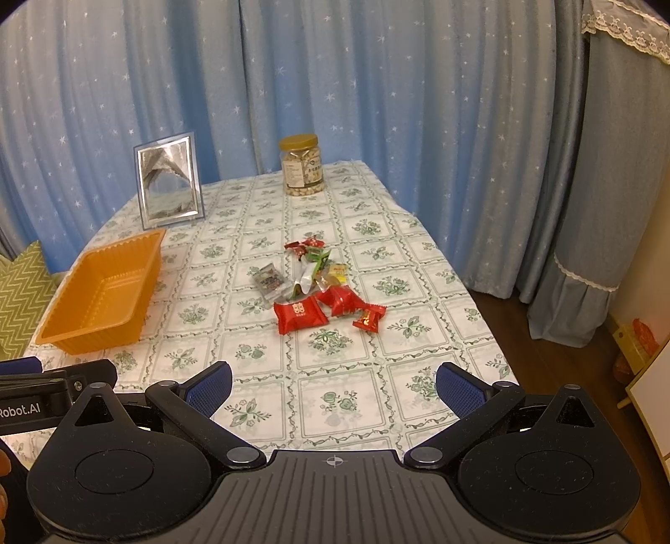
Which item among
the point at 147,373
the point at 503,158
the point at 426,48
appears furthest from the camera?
the point at 503,158

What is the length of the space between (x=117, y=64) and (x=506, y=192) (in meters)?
1.55

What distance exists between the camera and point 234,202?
756 millimetres

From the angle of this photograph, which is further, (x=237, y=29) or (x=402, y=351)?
(x=237, y=29)

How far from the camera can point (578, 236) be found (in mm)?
934

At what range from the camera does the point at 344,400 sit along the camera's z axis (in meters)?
0.32

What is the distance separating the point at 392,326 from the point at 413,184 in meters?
0.86

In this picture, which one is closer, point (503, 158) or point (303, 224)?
point (303, 224)

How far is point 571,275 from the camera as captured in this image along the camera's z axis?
1019 millimetres

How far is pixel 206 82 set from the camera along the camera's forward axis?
0.71m

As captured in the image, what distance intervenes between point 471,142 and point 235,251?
3.132 feet

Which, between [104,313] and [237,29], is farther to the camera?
[237,29]

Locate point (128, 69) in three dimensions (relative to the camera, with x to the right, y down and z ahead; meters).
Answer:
(-0.648, -0.692, 0.637)

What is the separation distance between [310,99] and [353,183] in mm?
346

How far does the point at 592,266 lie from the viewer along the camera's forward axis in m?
0.94

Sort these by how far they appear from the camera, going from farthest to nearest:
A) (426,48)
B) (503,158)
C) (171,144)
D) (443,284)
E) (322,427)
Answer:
(503,158) > (426,48) > (171,144) > (443,284) > (322,427)

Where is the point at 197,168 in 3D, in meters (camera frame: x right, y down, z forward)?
(-0.320, -0.284, 0.642)

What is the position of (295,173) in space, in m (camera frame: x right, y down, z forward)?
(-0.092, -0.277, 0.708)

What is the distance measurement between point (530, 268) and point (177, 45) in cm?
169.8

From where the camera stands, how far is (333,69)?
76.4cm

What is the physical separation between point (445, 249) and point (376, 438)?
41.53 inches

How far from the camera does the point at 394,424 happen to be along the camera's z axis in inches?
11.42

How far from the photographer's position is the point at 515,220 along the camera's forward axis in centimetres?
119.9
